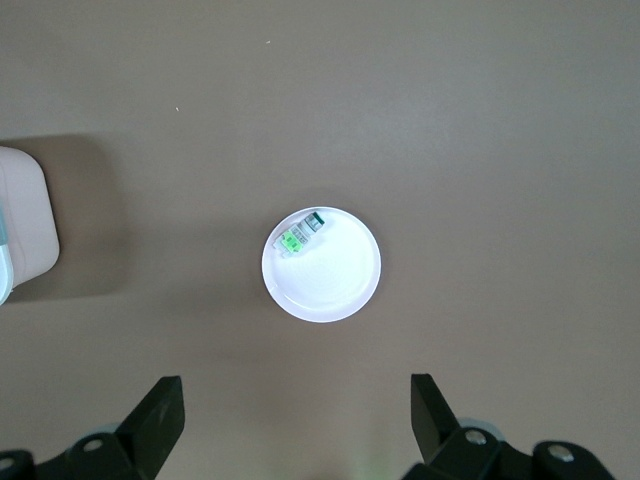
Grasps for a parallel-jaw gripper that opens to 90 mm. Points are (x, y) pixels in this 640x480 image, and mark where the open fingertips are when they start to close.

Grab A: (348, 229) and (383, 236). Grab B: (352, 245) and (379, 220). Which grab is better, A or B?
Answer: B

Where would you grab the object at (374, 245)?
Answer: [[281, 206], [308, 255]]

